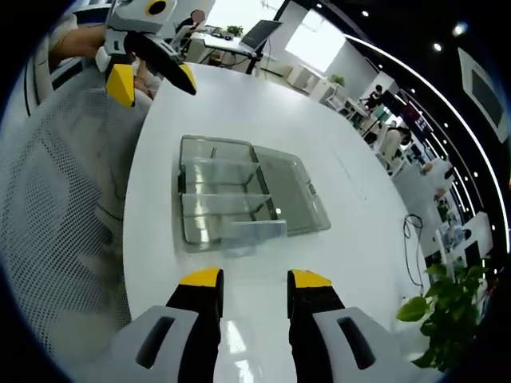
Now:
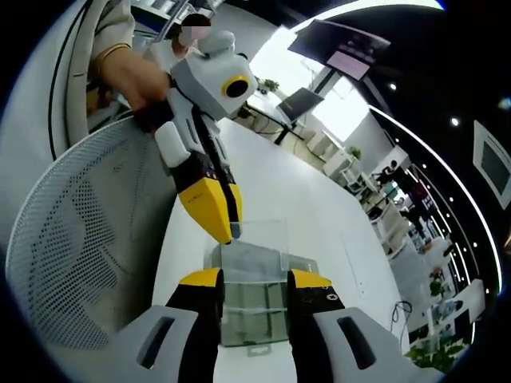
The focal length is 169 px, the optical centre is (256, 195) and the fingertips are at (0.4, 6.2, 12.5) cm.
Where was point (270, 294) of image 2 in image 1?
[248, 187]
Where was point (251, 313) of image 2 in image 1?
[227, 199]
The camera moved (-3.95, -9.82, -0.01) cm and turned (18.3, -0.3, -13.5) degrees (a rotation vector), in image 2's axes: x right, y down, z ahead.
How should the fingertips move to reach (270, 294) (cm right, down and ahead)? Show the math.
Match in image 1: (248, 187)
Lens distortion: too large to triangulate
Estimated depth: about 26.6 cm
Right of the camera: about 2.6 cm
Down from the camera: about 17.8 cm
Offset = (right, down, depth) - fingertips = (2.6, 17.8, 26.6) - (0.4, 6.2, 12.5) = (2.2, 11.6, 14.1) cm
Between the fingers? no
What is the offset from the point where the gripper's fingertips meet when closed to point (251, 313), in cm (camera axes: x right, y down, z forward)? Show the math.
Match in image 1: (227, 199)
Lens distortion: too large to triangulate
Estimated depth: about 22.4 cm
Right of the camera: about -0.7 cm
Down from the camera: about 19.0 cm
Offset = (right, down, depth) - fingertips = (-0.7, 19.0, 22.4) - (0.4, 6.2, 12.5) = (-1.1, 12.8, 9.9) cm
Between the fingers? no
